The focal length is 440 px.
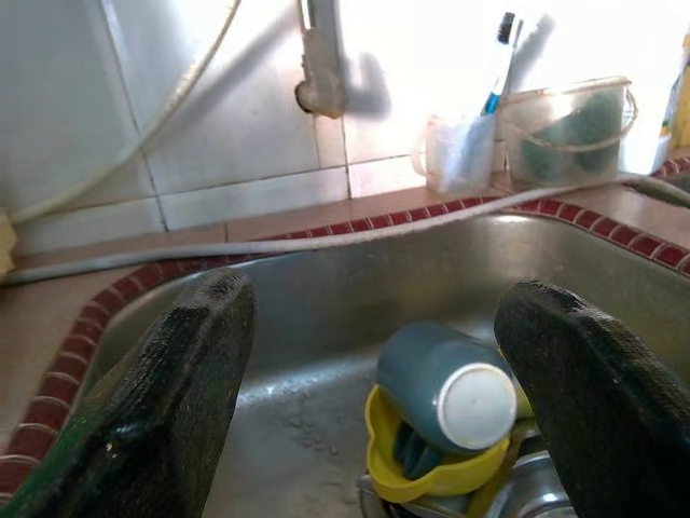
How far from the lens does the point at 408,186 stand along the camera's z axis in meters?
0.464

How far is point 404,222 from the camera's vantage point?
39.8 centimetres

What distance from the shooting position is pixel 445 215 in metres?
0.394

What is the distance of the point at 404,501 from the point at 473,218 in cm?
24.3

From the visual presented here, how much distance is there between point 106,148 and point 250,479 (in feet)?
0.983

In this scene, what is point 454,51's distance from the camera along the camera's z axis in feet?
1.398

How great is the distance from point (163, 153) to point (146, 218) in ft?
0.207

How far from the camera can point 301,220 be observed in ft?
1.364

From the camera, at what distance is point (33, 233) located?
379 mm

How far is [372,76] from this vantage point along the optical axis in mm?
414

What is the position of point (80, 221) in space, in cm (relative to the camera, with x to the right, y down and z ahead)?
(-23.6, -3.2, 38.8)

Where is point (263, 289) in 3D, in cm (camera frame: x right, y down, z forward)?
(-6.9, 2.7, 37.2)

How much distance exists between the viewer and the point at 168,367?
0.212 ft

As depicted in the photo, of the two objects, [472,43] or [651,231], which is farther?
[472,43]

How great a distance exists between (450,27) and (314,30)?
0.165m

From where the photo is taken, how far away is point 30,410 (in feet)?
0.707

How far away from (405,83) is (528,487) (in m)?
0.357

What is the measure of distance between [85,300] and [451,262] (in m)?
0.304

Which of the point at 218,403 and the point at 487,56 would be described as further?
the point at 487,56

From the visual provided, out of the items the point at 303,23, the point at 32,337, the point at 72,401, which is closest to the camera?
the point at 72,401

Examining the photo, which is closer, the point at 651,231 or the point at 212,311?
the point at 212,311

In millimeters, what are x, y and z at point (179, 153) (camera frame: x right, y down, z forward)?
(-148, -94, 391)

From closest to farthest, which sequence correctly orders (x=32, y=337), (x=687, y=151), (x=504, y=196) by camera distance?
(x=32, y=337) < (x=504, y=196) < (x=687, y=151)
